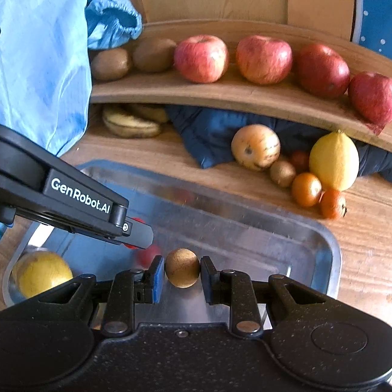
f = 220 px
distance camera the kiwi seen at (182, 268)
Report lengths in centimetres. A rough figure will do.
13
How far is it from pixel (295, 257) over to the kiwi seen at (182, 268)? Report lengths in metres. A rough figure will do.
0.11
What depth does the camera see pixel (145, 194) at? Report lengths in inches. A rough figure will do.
9
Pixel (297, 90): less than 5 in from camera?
No.
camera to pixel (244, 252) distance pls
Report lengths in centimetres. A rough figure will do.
19
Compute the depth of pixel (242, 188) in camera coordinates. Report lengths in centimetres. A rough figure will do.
23
